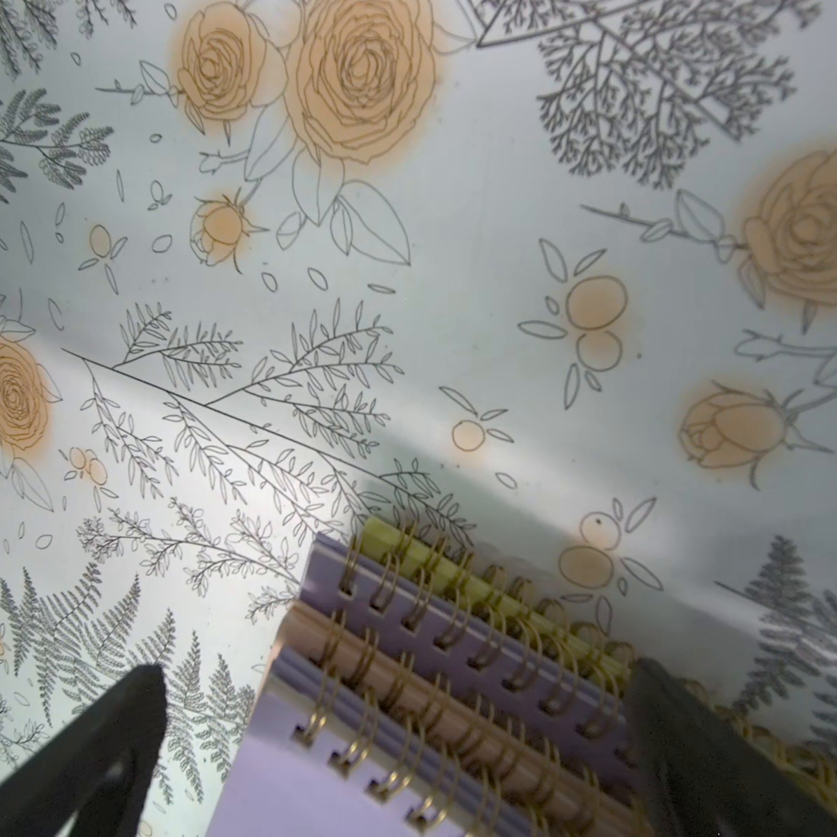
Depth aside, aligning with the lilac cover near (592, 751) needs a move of 1.7 inches to the right and 0.7 inches down.
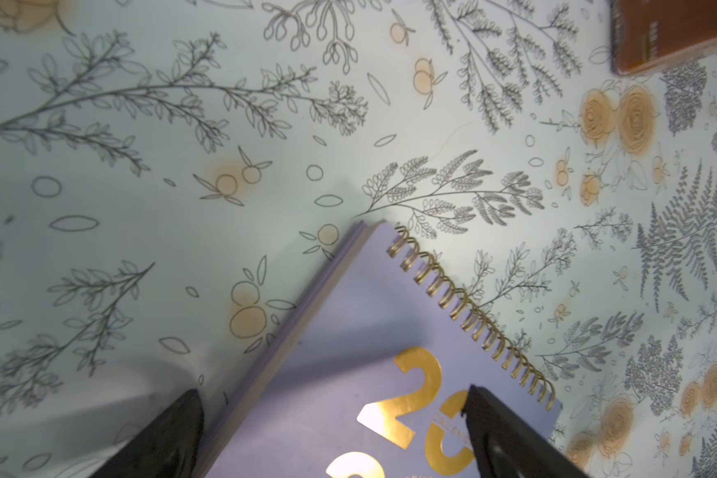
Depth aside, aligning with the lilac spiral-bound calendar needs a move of 0.2 inches to the right and 0.8 inches down.
